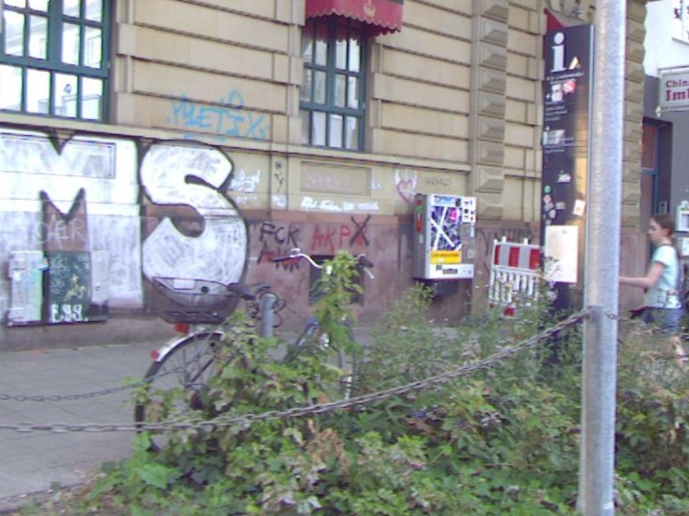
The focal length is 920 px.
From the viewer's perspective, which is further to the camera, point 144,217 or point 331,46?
point 331,46

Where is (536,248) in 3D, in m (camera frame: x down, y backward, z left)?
(-0.08, -7.02, -1.45)

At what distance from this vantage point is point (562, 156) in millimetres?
14596

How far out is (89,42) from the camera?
8.62 metres

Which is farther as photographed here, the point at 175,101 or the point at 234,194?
the point at 234,194

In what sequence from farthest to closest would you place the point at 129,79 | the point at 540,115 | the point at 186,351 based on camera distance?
the point at 129,79 → the point at 540,115 → the point at 186,351

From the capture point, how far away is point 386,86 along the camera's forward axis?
37.1 feet

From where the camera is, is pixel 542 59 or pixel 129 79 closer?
pixel 542 59

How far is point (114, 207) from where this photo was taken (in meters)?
8.61

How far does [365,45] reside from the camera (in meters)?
11.1

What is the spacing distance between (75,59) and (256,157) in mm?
2263

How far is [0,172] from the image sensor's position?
788 cm

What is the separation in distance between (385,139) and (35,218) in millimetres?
4705

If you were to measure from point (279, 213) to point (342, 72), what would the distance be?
2000 millimetres

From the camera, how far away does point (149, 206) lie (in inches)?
354

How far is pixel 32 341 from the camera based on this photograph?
813 centimetres

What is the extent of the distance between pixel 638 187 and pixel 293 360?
14290mm

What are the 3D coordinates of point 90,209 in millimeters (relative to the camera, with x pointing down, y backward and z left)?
(-443, -8476, 2370)

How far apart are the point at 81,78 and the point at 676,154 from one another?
1198cm

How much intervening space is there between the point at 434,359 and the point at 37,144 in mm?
4458

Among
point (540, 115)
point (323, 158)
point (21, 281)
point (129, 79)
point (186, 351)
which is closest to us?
point (186, 351)

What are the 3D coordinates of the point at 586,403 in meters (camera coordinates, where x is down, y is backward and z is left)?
(1.02, -6.80, -1.77)

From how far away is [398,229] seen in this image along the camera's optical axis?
1152cm
